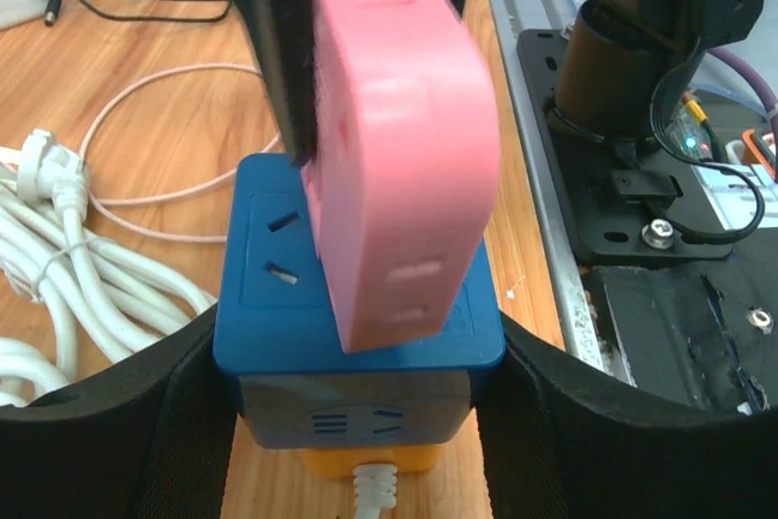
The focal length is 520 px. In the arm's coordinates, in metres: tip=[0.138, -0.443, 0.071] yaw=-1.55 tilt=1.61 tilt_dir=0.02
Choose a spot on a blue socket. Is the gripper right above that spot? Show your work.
Blue socket: pixel (269, 257)
Where the gripper would land: (367, 396)
Error right in the picture ≈ -0.018 m
Error up in the picture ≈ -0.016 m, ignoring height (the point only appears above the landing spot because of the viewpoint)
Picture right, in the arm's axes = (cos(yaw), sin(yaw)) = (cos(-1.55), sin(-1.55)) = (0.021, -1.000)
Picture up, in the arm's axes = (-sin(yaw), cos(yaw)) = (1.000, 0.021)
Move = error right * picture right + error up * picture up = -0.018 * (0.021, -1.000) + (-0.016) * (1.000, 0.021) = (-0.016, 0.018) m
Target = tip + move = (0.138, -0.443) + (-0.016, 0.018) = (0.122, -0.425) m
Distance to move = sqrt((-0.016)^2 + 0.018^2) = 0.024 m
Lined up (within 0.02 m)? 0.024 >= 0.02, so no
